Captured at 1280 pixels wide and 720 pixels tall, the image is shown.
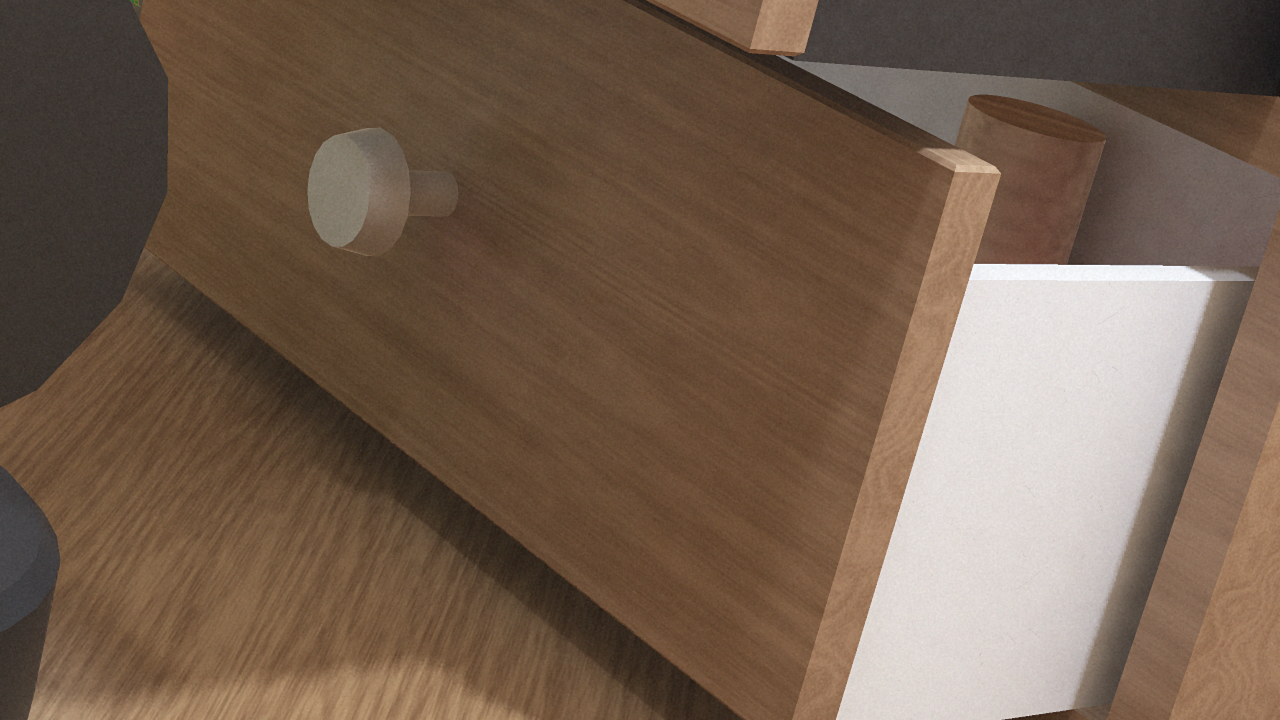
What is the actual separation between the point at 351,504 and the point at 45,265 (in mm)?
194

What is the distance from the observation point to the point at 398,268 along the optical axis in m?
0.613

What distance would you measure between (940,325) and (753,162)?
0.172ft

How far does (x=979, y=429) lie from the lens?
0.518 m

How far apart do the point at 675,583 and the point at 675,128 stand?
0.090 metres

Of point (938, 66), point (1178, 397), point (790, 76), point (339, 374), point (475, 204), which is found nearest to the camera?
point (938, 66)

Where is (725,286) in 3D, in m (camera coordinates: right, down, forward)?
(0.017, -0.014, 0.528)

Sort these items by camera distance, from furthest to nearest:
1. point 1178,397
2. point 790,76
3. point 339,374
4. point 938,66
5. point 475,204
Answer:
point 339,374, point 475,204, point 1178,397, point 790,76, point 938,66

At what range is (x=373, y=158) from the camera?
1.883ft

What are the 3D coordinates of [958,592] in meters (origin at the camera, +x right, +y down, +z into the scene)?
(0.062, 0.046, 0.534)

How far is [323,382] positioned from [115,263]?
197 mm

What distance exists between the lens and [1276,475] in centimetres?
54.2

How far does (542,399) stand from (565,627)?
51 millimetres

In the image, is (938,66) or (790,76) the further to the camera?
(790,76)

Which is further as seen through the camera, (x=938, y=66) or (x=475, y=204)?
(x=475, y=204)

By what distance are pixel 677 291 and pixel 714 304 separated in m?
0.011

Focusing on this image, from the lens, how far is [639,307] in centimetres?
54.8

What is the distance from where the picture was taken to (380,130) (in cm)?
58.2

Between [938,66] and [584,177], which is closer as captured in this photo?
[938,66]

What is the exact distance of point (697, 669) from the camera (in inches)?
21.11

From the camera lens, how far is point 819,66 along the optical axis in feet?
2.578

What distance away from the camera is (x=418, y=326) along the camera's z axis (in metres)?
0.607

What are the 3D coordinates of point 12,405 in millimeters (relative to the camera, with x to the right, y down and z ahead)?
(-144, 10, 624)
